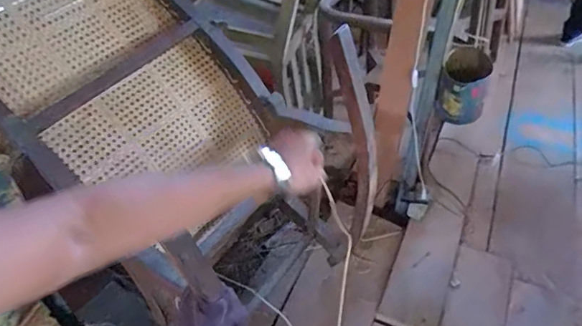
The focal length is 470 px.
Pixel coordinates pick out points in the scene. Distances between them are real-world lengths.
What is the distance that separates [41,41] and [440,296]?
141.4 centimetres

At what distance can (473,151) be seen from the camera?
6.951 ft

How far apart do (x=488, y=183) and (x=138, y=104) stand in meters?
1.48

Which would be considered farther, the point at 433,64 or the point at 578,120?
the point at 578,120

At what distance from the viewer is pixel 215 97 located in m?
1.34

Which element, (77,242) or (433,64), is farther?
(433,64)

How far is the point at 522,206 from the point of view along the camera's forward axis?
2.04 meters

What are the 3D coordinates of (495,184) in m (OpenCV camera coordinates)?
(0.876, 0.092, 2.020)

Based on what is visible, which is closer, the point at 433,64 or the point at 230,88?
the point at 230,88

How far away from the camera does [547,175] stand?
2.02 metres

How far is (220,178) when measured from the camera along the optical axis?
52.6 cm

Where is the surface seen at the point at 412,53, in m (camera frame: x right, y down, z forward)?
(0.413, -0.371, 1.597)

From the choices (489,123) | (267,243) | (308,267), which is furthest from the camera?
(489,123)

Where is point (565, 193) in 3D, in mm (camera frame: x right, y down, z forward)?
(1134, 124, 1942)

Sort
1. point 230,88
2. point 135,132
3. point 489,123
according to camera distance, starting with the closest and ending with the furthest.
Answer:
point 135,132 → point 230,88 → point 489,123

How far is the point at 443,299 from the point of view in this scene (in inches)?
62.59

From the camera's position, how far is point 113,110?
3.904 feet

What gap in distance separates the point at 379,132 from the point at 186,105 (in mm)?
813

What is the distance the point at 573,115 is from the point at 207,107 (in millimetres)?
1942

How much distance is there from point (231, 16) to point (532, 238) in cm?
153.2

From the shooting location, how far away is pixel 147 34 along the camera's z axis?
131.0cm

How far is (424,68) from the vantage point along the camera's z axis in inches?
61.84

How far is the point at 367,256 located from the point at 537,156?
3.227 ft
